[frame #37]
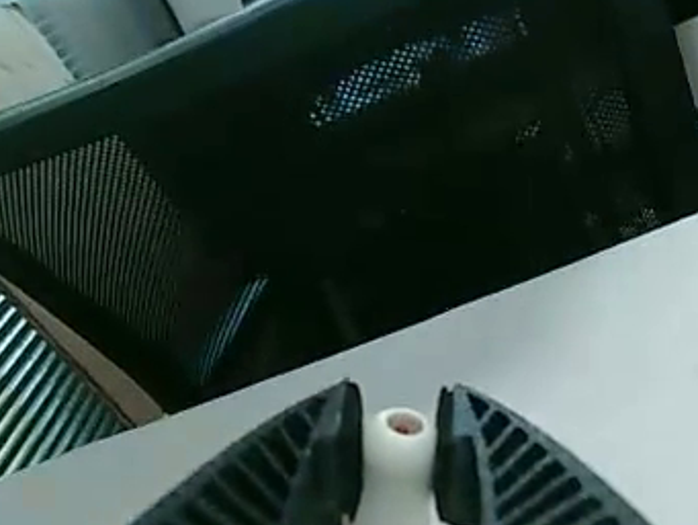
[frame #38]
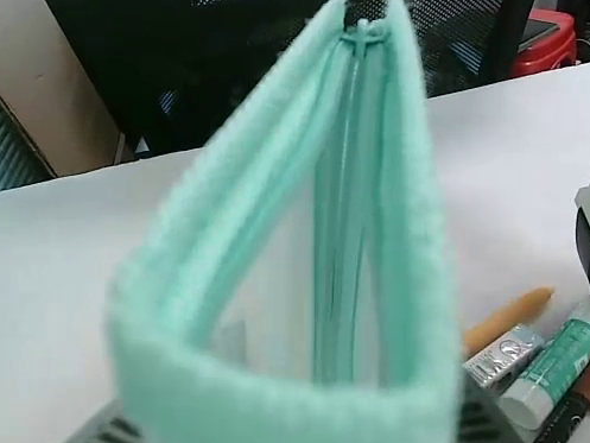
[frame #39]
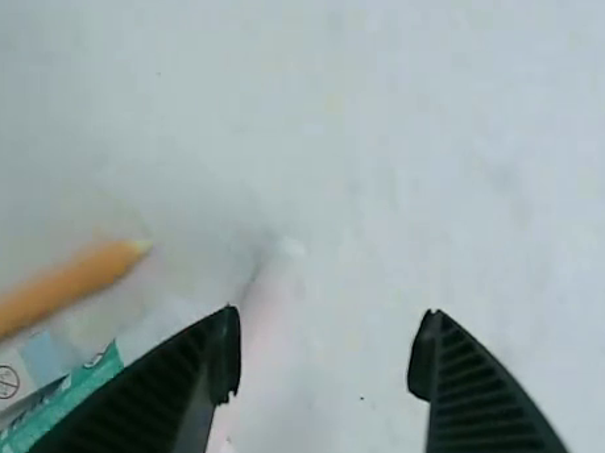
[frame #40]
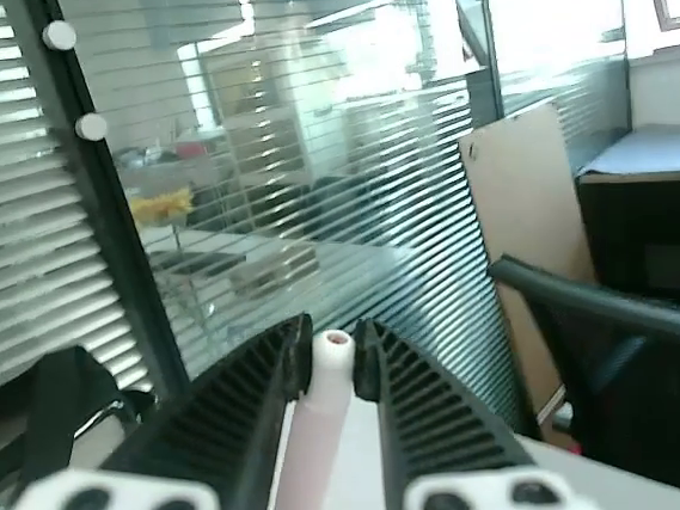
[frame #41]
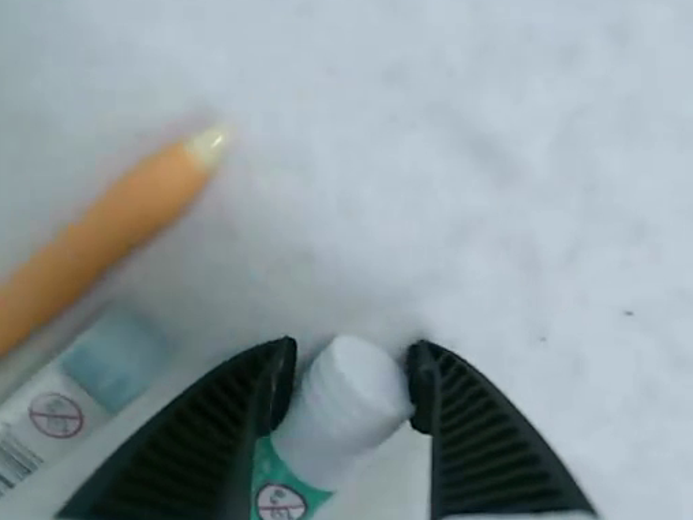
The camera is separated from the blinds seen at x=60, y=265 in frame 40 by 0.62 m.
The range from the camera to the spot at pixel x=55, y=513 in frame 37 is 0.49 m.
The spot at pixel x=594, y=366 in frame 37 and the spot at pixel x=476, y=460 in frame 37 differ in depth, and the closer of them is the spot at pixel x=476, y=460 in frame 37.
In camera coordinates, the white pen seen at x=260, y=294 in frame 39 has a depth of 0.19 m.
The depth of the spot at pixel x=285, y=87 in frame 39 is 0.19 m.
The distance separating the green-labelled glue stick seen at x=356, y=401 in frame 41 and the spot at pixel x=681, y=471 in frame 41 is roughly 0.09 m.
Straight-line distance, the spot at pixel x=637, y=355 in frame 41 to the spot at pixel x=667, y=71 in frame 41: 0.06 m.
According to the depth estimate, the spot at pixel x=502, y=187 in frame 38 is 0.35 m from the camera.
